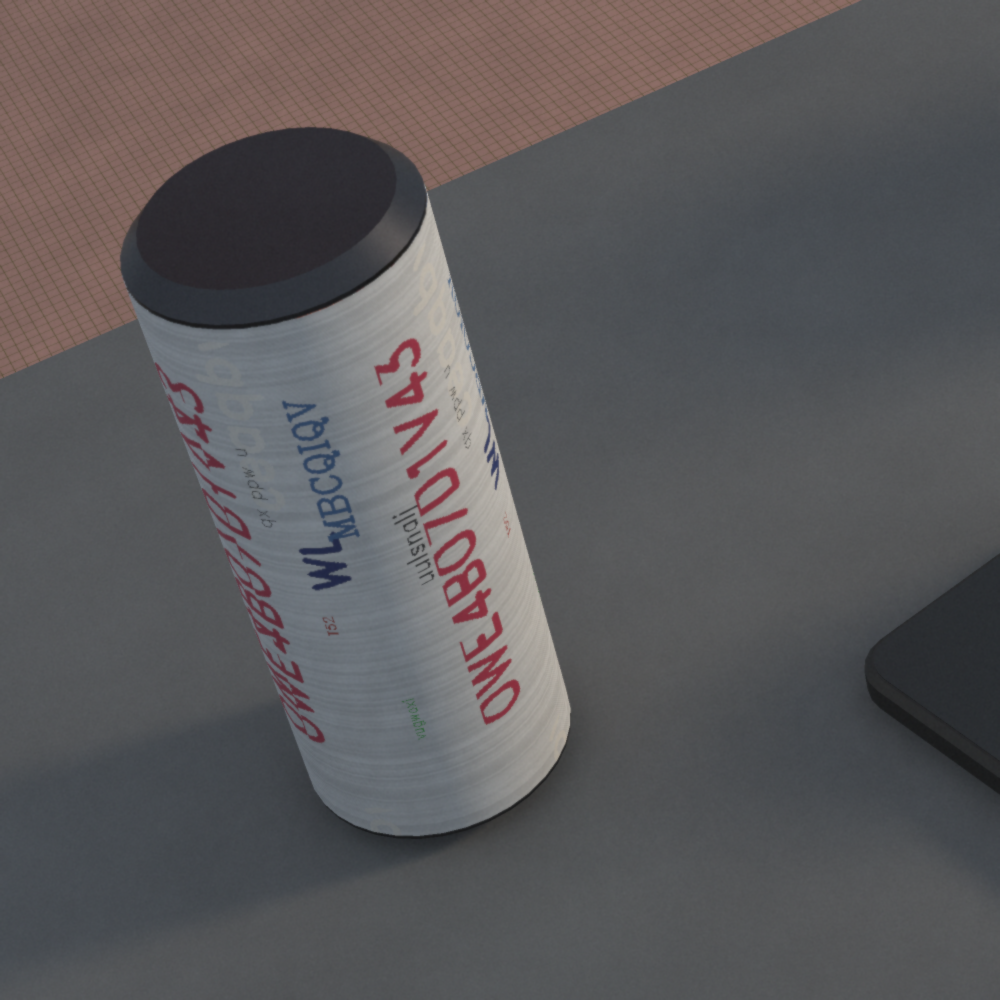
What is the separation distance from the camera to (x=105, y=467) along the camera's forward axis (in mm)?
646

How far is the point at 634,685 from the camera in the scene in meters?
0.558

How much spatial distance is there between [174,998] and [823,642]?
0.473ft

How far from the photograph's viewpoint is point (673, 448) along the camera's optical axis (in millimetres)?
609

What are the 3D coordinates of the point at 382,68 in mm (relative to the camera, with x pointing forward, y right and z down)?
(2516, -105, -386)

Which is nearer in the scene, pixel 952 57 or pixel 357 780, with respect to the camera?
pixel 357 780

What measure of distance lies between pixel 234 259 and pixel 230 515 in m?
0.052

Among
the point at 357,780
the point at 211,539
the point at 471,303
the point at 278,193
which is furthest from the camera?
the point at 471,303

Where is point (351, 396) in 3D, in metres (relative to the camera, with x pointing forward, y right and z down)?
(0.464, -0.025, -0.017)

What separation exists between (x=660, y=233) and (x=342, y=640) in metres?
0.202

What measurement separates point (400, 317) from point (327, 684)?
0.080m

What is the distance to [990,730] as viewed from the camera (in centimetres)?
51.8

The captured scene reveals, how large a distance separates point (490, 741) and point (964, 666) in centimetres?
9.1

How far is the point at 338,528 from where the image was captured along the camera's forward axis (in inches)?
18.94

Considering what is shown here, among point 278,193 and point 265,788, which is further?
point 265,788

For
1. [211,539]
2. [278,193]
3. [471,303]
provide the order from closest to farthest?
[278,193] < [211,539] < [471,303]

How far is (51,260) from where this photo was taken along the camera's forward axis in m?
2.398

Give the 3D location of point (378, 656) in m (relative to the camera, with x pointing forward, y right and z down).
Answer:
(0.501, -0.022, 0.028)

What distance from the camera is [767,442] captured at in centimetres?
60.4

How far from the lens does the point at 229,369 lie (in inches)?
18.10

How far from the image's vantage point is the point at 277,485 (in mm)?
476

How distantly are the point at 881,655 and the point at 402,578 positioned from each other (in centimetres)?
10.3

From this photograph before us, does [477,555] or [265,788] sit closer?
[477,555]
